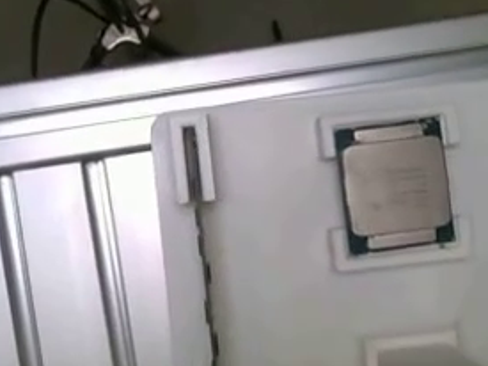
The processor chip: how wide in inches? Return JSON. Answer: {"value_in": 1.7}
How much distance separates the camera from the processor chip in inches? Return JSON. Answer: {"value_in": 11.3}
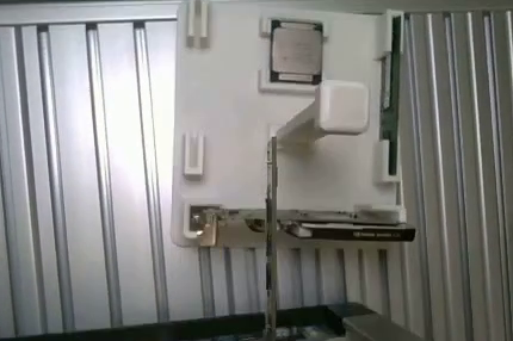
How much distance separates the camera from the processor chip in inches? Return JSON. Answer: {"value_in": 15.4}
